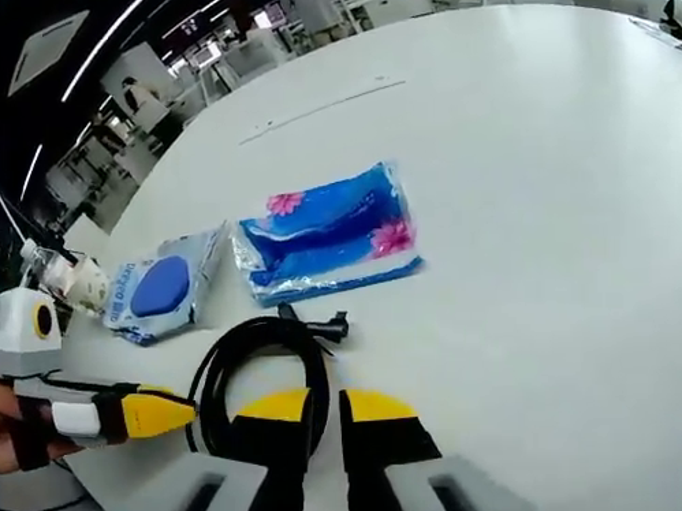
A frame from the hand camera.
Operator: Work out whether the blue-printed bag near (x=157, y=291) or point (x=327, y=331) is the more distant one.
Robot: The blue-printed bag near (x=157, y=291)
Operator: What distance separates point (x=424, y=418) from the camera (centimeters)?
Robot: About 12.4 cm
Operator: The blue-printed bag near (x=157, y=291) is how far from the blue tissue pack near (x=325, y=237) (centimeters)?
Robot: About 20.4 cm
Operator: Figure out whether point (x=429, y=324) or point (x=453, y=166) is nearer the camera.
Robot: Point (x=429, y=324)
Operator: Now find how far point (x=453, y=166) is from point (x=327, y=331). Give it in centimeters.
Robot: About 16.5 cm
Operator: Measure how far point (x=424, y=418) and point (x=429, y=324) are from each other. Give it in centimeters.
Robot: About 5.3 cm
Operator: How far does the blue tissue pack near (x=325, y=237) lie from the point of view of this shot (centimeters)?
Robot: About 20.9 cm
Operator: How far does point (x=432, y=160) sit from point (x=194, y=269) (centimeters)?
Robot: About 25.0 cm
